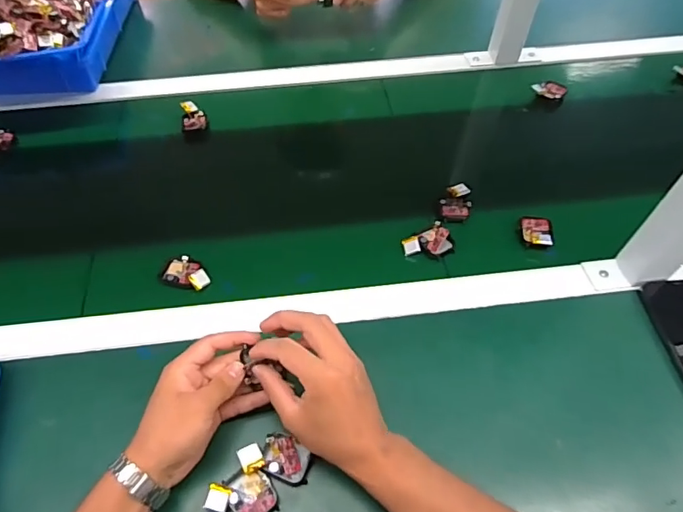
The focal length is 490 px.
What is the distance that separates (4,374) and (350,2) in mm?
715

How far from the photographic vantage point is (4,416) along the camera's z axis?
1.391ft

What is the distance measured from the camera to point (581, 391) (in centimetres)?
47.6

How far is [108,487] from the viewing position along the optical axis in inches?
13.94

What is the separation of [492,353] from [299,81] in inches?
20.95

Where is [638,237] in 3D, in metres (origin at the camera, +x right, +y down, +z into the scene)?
(0.309, -0.018, 0.532)

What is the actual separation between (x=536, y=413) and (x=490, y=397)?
0.04m

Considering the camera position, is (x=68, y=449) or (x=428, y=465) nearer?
(x=428, y=465)

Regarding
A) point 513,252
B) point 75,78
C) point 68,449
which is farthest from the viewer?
point 75,78

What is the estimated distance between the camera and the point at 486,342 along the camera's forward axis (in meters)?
0.49

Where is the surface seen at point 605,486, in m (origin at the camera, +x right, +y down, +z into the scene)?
(0.226, 0.199, 0.431)

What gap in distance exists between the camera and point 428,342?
0.50m

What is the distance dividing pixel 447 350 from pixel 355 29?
2.955 feet

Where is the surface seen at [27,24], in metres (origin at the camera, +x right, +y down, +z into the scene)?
(-0.422, -0.309, 0.633)

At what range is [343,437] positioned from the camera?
1.214 feet

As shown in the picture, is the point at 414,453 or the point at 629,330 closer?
the point at 414,453

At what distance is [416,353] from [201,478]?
0.764 ft

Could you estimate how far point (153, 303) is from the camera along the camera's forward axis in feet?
1.76

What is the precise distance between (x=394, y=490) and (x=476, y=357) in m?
0.17

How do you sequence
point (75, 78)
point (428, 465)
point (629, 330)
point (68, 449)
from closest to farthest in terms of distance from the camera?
1. point (428, 465)
2. point (68, 449)
3. point (629, 330)
4. point (75, 78)

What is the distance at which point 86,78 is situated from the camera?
0.70m

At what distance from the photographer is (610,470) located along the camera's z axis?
0.44m

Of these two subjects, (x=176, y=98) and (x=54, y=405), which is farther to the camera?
(x=176, y=98)
